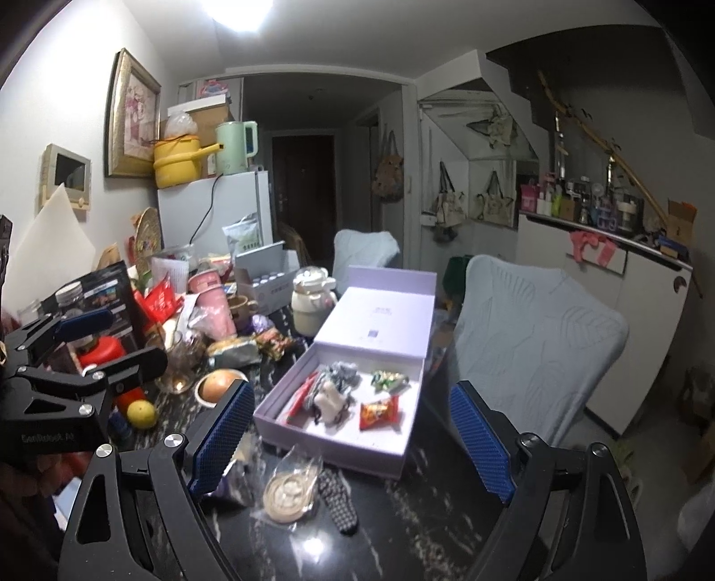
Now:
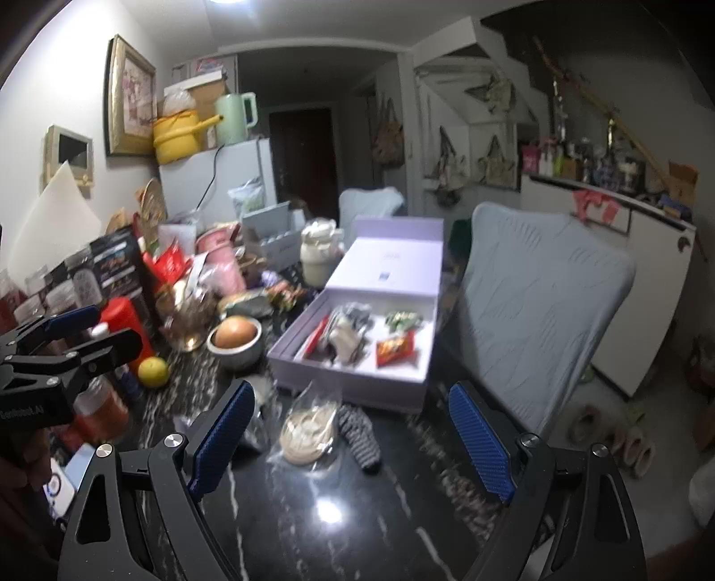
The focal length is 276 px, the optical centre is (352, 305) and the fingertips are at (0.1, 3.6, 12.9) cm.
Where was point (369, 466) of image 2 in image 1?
[346, 529]
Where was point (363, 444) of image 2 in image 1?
[341, 509]
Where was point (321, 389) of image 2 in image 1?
[303, 451]
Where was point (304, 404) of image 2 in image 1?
[287, 466]
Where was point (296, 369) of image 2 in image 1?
[280, 431]
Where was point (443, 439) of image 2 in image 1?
[419, 505]
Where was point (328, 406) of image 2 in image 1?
[309, 471]
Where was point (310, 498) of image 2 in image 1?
[290, 554]
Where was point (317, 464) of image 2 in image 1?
[297, 524]
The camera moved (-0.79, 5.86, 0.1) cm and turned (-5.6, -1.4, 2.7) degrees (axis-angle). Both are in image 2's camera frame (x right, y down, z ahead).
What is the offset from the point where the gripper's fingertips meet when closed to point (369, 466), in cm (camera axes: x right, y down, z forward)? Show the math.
Match in image 1: (346, 529)
Lens distortion: too large to triangulate
Depth ~ 25.8 cm
Right of the camera ~ 1.9 cm
Down from the camera ~ 17.2 cm
Offset = (right, down, depth) - fingertips = (1.9, 17.2, 25.8) - (0.1, 3.6, 12.9) = (1.8, 13.6, 12.9) cm
If I closed now, would that point be between the fingertips? no
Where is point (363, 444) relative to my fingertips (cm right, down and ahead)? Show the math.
Match in image 1: (341, 509)
Lens distortion: too large to triangulate
Depth ~ 27.6 cm
Right of the camera ~ 1.2 cm
Down from the camera ~ 15.3 cm
Offset = (right, down, depth) - fingertips = (1.2, 15.3, 27.6) - (0.1, 3.6, 12.9) = (1.1, 11.7, 14.7) cm
If I closed now, would that point be between the fingertips? no
